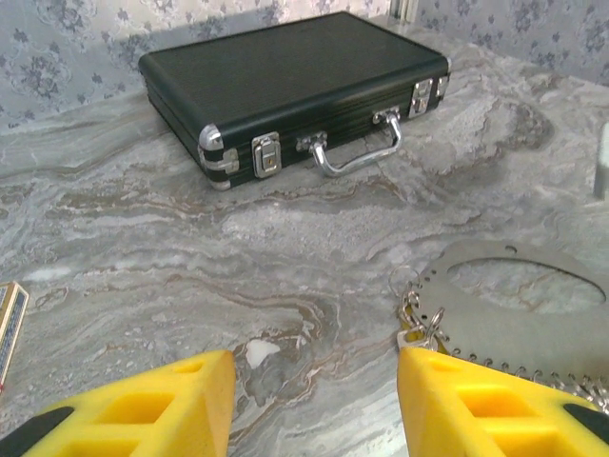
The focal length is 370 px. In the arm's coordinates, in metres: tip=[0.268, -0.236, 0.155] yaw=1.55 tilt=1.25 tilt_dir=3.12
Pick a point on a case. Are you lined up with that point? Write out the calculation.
Case: pixel (286, 76)
Spot straight below the gripper: below the picture
Offset right in the picture ≈ -0.027 m
Offset up in the picture ≈ 0.332 m
Picture right, in the arm's axes = (cos(yaw), sin(yaw)) = (cos(1.55), sin(1.55)) = (0.021, 1.000)
Picture up, in the arm's axes = (-sin(yaw), cos(yaw)) = (-1.000, 0.021)
Move = offset right × picture right + offset up × picture up = -0.027 × (0.021, 1.000) + 0.332 × (-1.000, 0.021) = (-0.333, -0.020) m
Target = tip + move = (0.268, -0.236) + (-0.333, -0.020) = (-0.065, -0.256) m
Length of the move = √((-0.333)² + (-0.020)²) = 0.334 m
Lined up (within 0.02 m)? 0.334 ≥ 0.02, so no
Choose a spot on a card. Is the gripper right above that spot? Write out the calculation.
Card: pixel (9, 319)
Spot straight below the gripper: below the picture
Offset right in the picture ≈ -0.198 m
Offset up in the picture ≈ 0.089 m
Picture right, in the arm's axes = (cos(yaw), sin(yaw)) = (cos(1.55), sin(1.55)) = (0.021, 1.000)
Picture up, in the arm's axes = (-sin(yaw), cos(yaw)) = (-1.000, 0.021)
Move = offset right × picture right + offset up × picture up = -0.198 × (0.021, 1.000) + 0.089 × (-1.000, 0.021) = (-0.093, -0.196) m
Target = tip + move = (0.268, -0.236) + (-0.093, -0.196) = (0.175, -0.432) m
Length of the move = √((-0.093)² + (-0.196)²) = 0.217 m
Lined up (within 0.02 m)? 0.217 ≥ 0.02, so no
